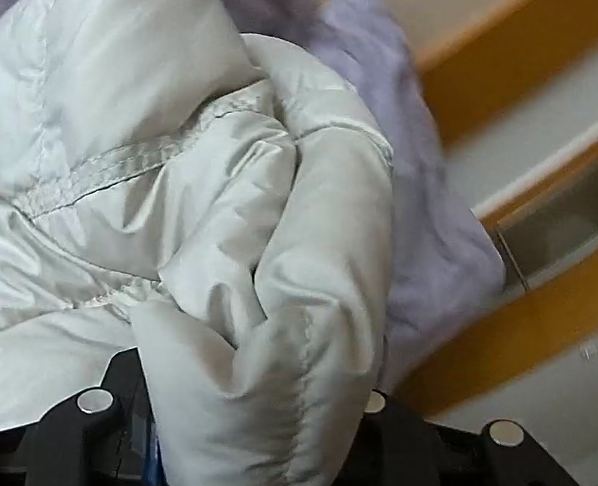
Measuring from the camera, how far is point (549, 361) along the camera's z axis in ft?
5.10

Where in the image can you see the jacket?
[148, 191]

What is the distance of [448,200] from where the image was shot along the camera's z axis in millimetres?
695

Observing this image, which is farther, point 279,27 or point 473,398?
point 473,398

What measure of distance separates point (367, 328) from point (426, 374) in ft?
6.20

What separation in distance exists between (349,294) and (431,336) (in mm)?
835

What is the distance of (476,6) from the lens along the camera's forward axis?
1.758 ft

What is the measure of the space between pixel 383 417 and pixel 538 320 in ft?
5.98

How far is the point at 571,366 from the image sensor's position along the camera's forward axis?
1615 millimetres

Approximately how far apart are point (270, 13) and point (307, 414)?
47.5 cm

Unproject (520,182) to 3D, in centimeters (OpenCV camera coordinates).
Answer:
(43.6, -10.6, 82.0)

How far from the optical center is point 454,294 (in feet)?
2.54

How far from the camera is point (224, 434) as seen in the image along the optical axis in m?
0.07

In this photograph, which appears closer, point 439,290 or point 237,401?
point 237,401

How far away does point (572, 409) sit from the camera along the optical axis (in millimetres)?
1903

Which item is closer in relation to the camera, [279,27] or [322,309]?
[322,309]

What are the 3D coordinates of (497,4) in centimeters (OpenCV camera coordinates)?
(28.7, -31.7, 53.4)

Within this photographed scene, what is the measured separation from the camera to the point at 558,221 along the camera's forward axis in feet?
4.91
